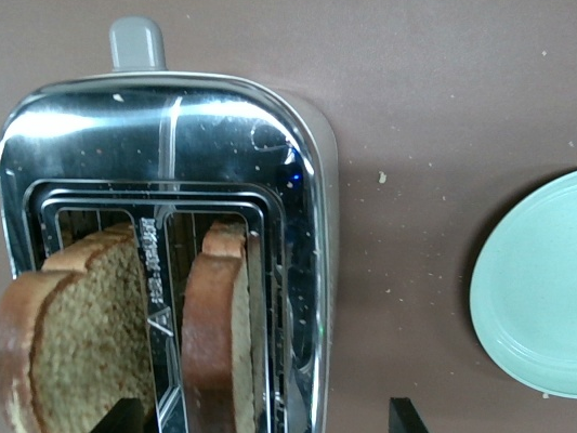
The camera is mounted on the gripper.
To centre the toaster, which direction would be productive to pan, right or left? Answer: Left
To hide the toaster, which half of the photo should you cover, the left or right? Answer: Left
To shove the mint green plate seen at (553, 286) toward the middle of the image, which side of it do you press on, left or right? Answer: Right
